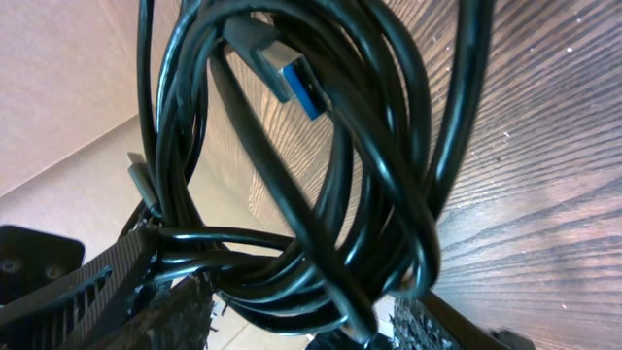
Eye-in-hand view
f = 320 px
Where along the depth axis is the blue-tipped plug at (293, 82), counting from the camera, in inches?
2.8 in.
does pixel (394, 170) exceed 5 in in distance from the camera
True or false?
False.
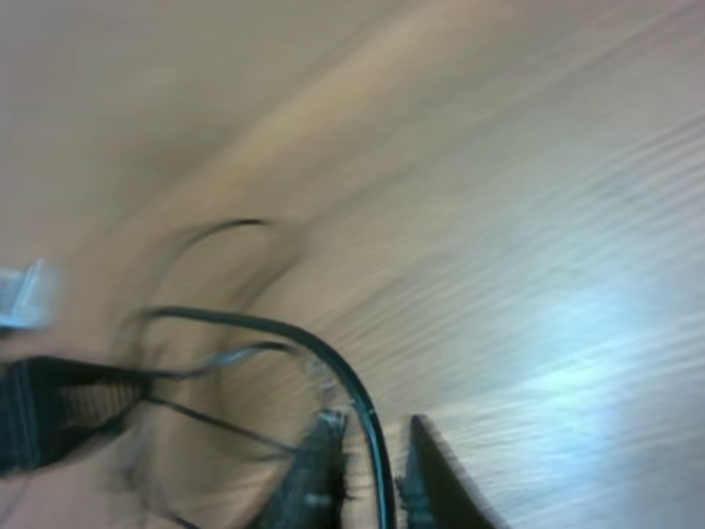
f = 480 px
Where along the depth axis is pixel (105, 152), counting from the camera, in inches?
21.9 in.
does pixel (489, 206) exceed 8 in in distance from the camera
True or false?
True.
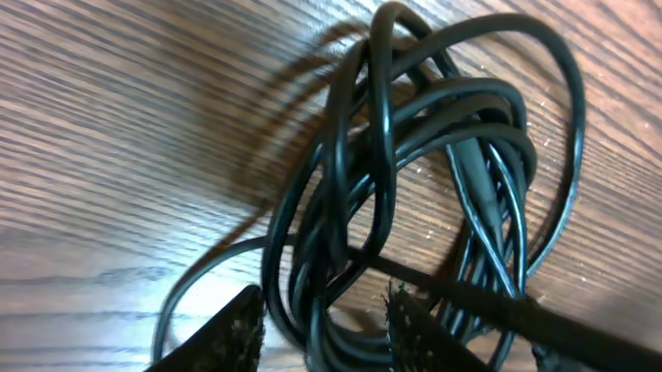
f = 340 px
Where along the depth axis is pixel (503, 347), counting from the camera, in inches?
6.1 in.
does pixel (472, 247) exceed 7 in in distance from the camera
True or false?
False.
